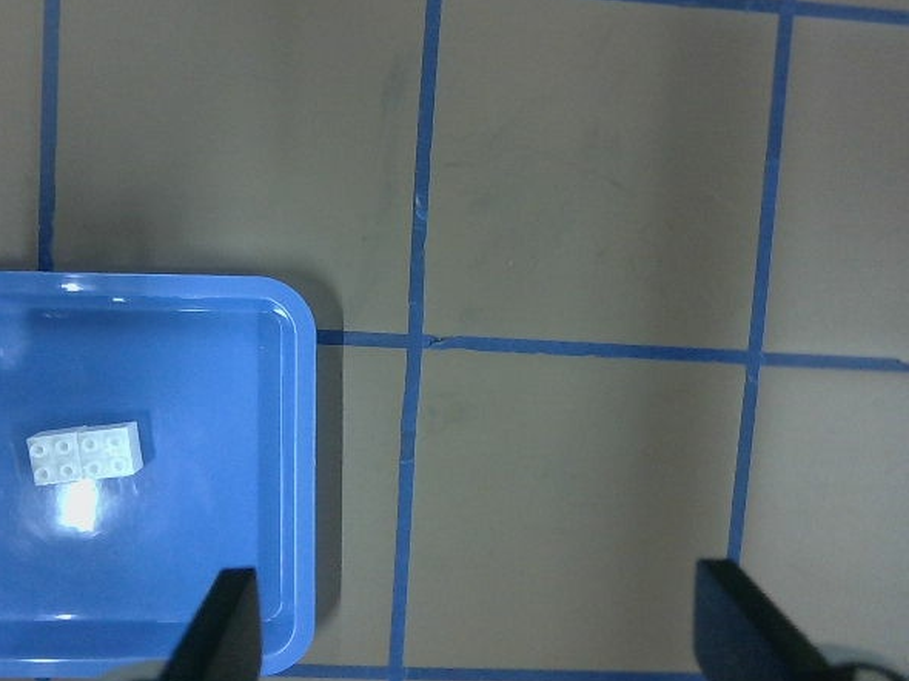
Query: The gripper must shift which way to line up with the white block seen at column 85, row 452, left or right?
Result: Left, as far as I can tell.
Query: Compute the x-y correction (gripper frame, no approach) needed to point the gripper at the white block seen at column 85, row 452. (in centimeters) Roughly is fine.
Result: It's 23 centimeters to the left and 6 centimeters down.
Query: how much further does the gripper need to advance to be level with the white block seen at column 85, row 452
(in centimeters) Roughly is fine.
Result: It's 29 centimeters.
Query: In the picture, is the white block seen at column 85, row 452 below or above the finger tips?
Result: The white block seen at column 85, row 452 appears above the finger tips in the picture.
